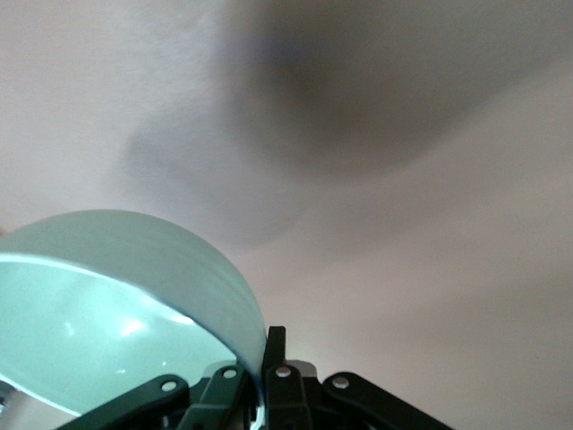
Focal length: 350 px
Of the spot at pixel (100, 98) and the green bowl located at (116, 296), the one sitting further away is the spot at pixel (100, 98).
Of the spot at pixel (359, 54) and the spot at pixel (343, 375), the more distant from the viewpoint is the spot at pixel (359, 54).
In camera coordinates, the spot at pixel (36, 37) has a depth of 0.209 metres.
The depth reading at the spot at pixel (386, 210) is 0.256 metres.
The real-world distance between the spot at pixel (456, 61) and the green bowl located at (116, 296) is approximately 0.221 metres.
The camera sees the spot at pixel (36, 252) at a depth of 0.102 metres.
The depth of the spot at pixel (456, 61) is 0.174 metres.
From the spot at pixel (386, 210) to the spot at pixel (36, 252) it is 0.214 metres.
